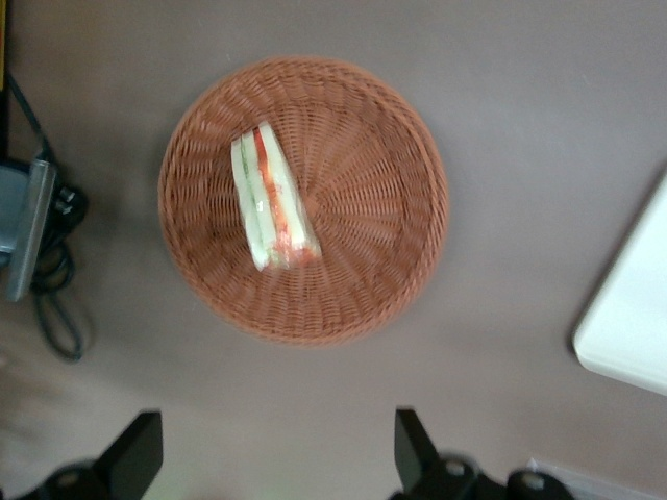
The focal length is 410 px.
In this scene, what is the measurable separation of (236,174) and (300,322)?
180 mm

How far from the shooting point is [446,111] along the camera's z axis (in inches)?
16.74

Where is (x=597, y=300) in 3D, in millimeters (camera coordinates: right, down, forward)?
(310, 54, 476)

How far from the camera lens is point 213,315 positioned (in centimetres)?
50.3

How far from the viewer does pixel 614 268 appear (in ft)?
1.52

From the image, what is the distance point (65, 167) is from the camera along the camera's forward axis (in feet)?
1.50

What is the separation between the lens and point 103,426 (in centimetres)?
55.8

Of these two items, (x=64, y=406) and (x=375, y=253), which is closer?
(x=375, y=253)

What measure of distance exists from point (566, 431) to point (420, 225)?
0.36m

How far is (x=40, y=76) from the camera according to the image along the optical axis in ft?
1.42

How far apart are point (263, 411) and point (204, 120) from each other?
373mm

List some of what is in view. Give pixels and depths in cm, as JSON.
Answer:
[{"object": "tray", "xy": [630, 313], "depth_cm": 47.8}, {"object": "sandwich", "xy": [274, 199], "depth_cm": 34.9}, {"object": "basket", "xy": [386, 208], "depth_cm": 44.3}]

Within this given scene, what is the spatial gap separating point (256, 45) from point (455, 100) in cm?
21.4

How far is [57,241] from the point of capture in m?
0.46

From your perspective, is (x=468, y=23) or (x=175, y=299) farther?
(x=175, y=299)

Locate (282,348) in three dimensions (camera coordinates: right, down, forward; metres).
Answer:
(-0.068, 0.118, 0.512)

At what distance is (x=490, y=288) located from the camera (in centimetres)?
47.9
